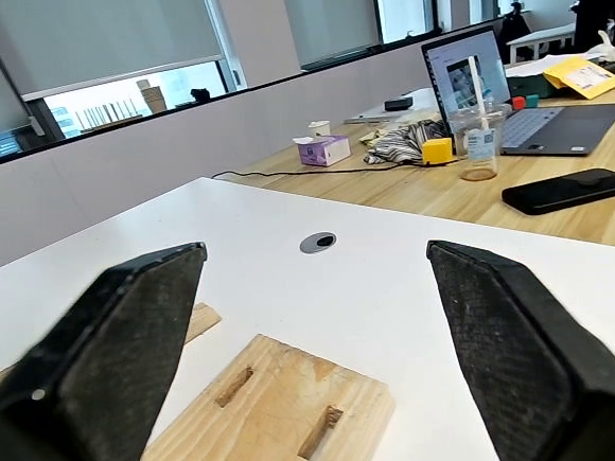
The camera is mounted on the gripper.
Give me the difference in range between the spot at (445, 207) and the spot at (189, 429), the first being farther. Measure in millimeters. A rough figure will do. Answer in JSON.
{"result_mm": 297}

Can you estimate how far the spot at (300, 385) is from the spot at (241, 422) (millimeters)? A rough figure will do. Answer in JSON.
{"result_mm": 48}

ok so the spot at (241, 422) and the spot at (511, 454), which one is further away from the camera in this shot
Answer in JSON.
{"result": "spot at (241, 422)"}

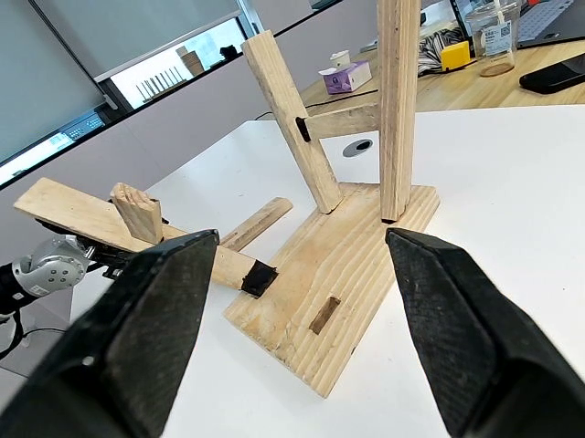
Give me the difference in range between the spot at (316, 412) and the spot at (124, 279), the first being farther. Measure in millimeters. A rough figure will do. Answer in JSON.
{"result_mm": 147}

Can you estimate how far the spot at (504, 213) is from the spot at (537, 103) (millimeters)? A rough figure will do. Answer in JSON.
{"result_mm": 256}

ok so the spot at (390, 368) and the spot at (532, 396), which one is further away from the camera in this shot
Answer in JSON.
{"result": "spot at (390, 368)"}

